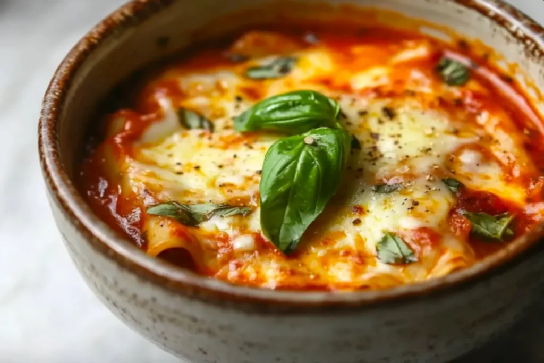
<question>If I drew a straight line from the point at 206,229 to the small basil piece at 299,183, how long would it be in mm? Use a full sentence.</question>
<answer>As the crow flies, the point at 206,229 to the small basil piece at 299,183 is 31 millimeters.</answer>
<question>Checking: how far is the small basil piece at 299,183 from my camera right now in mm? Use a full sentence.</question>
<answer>Seen from the camera, the small basil piece at 299,183 lies at a depth of 287 millimeters.</answer>
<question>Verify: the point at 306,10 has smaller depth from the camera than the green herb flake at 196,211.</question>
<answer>no</answer>
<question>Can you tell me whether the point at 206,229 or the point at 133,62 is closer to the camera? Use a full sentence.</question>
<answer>Between the point at 206,229 and the point at 133,62, the one that comes first in depth is the point at 206,229.</answer>
